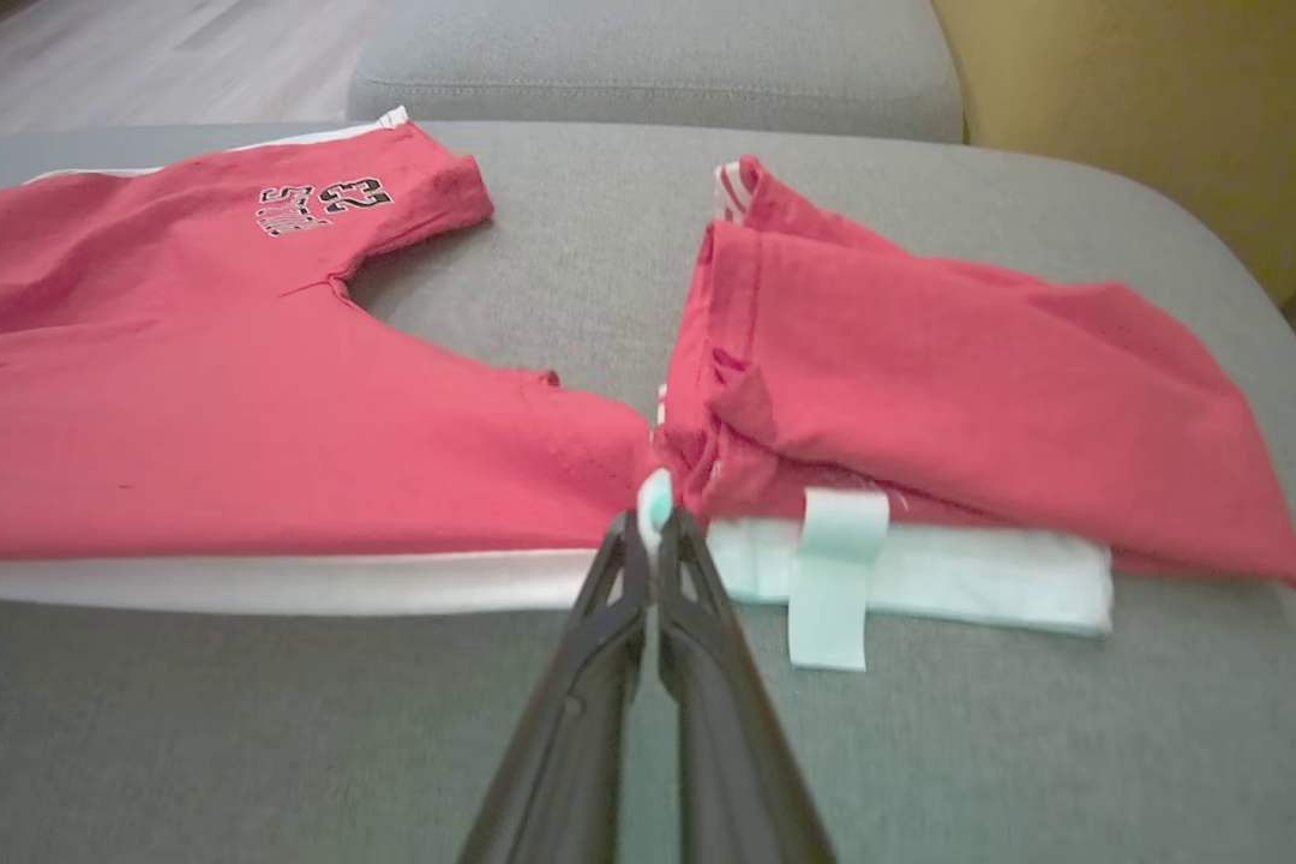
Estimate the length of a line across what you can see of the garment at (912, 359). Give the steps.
Physical size ≈ 20.7 cm
Endpoints: (681, 331), (1245, 400)
Apparent size = √((1245 - 681)² + (400 - 331)²) = 568 px
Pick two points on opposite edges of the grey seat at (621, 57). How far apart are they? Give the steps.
Physical size ≈ 51.5 cm
Endpoints: (366, 48), (954, 71)
Apparent size = √((954 - 366)² + (71 - 48)²) = 588 px
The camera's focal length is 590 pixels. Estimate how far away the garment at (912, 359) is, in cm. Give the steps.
Distance = focal length · physical size / apparent size = 590 · 20.7 / 568 = 21.5 cm
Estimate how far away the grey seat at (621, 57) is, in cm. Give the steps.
Distance = focal length · physical size / apparent size = 590 · 51.5 / 588 = 51.7 cm
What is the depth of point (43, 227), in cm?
25.9
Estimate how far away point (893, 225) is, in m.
0.301
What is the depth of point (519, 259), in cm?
27.4
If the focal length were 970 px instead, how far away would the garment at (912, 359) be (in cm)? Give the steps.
Distance = focal length · physical size / apparent size = 970 · 20.7 / 568 = 35.4 cm
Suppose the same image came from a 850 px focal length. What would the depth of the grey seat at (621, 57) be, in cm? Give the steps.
Distance = focal length · physical size / apparent size = 850 · 51.5 / 588 = 74.4 cm
